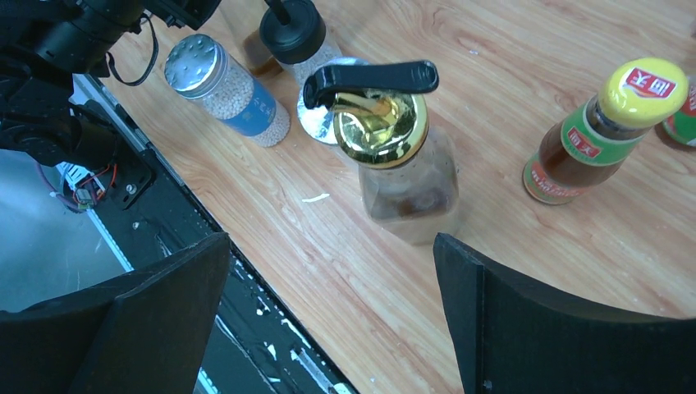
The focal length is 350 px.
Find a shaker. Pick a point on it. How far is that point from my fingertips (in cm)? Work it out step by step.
Where the fingertips would meet: at (330, 241), depth ≈ 14.9 cm
Shaker: at (206, 75), depth ≈ 30.4 cm
Forward = object depth − fingertip depth = 30.4 − 14.9 = 15.5 cm
Right of the fingertips ≈ -11.4 cm
Down from the fingertips ≈ -12.2 cm
Distance = √(forward² + right² + down²) = √(15.5² + (-11.4)² + (-12.2)²) = 22.8 cm
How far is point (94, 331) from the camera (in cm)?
7.0
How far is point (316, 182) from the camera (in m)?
0.42
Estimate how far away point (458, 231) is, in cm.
36.0
